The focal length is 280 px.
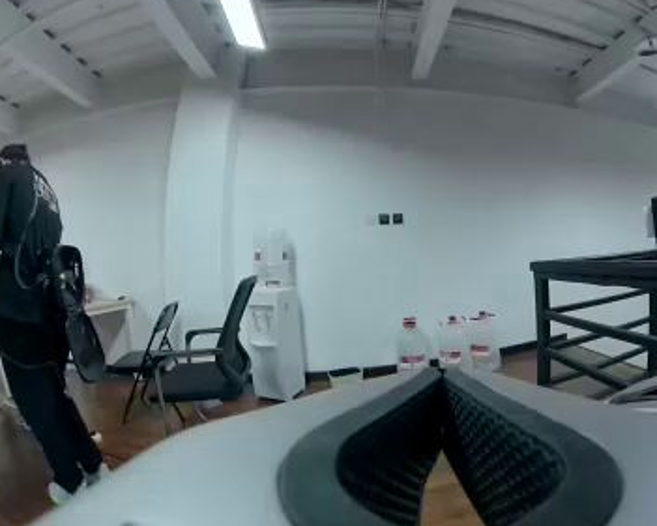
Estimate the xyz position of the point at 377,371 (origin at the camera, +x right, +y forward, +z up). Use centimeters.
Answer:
(35.5, 224.2, -88.6)

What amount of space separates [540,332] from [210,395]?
1.491 meters

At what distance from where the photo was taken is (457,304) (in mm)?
2145

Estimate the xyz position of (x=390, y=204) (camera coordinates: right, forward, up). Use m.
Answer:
(0.469, 2.173, 0.459)

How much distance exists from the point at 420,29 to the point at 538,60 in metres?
1.315

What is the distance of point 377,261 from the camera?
2.208 meters

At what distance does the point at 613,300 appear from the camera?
87.5 cm

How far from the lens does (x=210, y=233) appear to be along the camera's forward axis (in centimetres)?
214.8

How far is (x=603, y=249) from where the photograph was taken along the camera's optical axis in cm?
189.7

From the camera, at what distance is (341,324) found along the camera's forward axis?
225.6cm

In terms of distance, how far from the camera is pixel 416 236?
216.0 cm

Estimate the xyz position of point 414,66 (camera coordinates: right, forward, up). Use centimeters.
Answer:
(59.1, 191.5, 160.0)

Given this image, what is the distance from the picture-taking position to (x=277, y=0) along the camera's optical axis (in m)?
1.628

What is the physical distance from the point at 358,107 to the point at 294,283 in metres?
1.495

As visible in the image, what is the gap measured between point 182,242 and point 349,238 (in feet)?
4.098

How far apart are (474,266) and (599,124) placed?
2.198 m

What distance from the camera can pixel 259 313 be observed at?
2022mm

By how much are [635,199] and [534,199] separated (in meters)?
1.454
